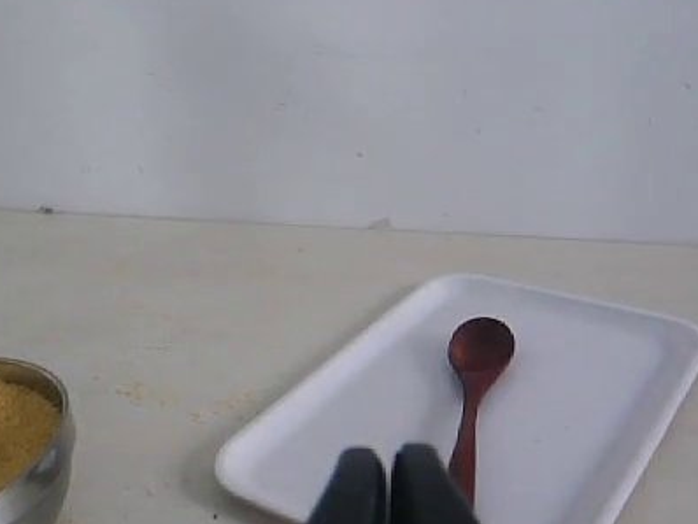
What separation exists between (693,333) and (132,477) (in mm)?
337

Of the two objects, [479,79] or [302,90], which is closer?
[479,79]

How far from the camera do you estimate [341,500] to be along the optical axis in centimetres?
9.8

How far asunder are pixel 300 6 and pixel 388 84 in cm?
8.6

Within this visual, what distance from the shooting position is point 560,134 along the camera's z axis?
636 millimetres

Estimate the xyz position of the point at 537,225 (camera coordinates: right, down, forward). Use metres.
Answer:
(0.150, -0.029, 0.680)

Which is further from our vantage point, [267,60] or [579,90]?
[267,60]

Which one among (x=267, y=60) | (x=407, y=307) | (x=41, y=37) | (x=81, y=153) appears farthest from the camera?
(x=81, y=153)

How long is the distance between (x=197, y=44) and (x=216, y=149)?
0.09m

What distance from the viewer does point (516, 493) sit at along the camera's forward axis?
0.42m

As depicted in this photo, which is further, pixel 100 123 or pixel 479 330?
pixel 100 123

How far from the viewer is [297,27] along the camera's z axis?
25.92 inches

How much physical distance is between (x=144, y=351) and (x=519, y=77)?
326 mm

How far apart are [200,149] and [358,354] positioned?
28.6 centimetres

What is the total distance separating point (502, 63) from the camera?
0.62m

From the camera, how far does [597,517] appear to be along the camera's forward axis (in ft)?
1.29

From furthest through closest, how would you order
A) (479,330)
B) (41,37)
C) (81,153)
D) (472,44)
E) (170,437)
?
(81,153), (41,37), (472,44), (479,330), (170,437)

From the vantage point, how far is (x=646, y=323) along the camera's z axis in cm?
54.3

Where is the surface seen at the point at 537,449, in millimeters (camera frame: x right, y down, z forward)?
(99, 99, 449)

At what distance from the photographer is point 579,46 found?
60.0 centimetres

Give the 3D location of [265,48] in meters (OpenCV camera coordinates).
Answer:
(-0.064, -0.165, 0.676)

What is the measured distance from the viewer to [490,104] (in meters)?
0.64

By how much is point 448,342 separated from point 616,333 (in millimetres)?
108
